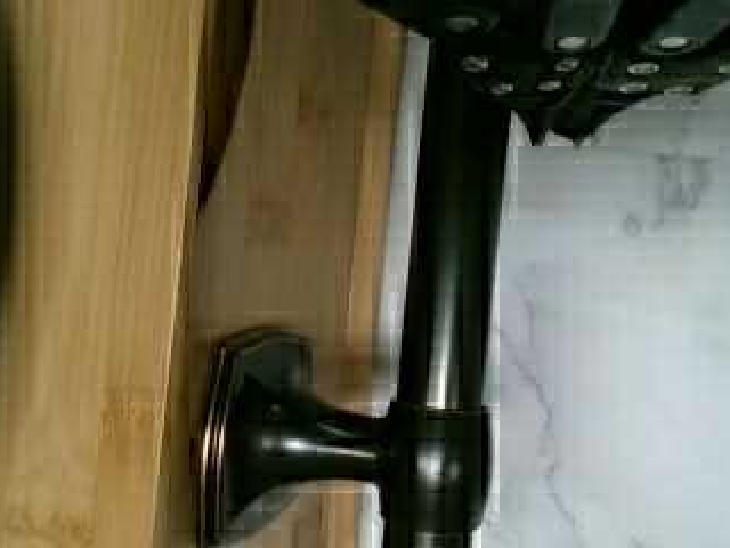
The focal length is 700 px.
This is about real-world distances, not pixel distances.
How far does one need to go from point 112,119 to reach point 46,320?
44 millimetres

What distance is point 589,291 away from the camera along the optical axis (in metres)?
0.228

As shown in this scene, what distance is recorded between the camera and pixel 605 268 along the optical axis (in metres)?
0.226

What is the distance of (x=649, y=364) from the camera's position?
0.220 m

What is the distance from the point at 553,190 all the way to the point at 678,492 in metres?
0.103

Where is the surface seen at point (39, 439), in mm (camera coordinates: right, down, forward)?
(-67, 34, 150)

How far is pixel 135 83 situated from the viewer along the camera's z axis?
0.145m

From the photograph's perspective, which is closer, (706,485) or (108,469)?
(108,469)

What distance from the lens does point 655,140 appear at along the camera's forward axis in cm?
22.0

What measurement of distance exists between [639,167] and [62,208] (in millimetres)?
168

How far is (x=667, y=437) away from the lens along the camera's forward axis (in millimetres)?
218

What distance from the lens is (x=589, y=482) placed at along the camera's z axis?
226 millimetres

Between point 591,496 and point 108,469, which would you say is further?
point 591,496

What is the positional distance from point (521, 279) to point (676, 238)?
0.051m

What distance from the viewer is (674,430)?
217 millimetres

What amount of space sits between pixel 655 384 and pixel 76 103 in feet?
0.595

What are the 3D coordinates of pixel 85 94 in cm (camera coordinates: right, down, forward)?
(-5.7, -3.7, 14.9)

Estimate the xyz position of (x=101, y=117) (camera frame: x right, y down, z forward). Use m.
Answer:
(-0.053, -0.032, 0.147)

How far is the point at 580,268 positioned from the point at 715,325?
4.4cm

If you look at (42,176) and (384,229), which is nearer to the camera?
(42,176)

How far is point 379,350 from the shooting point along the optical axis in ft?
0.805
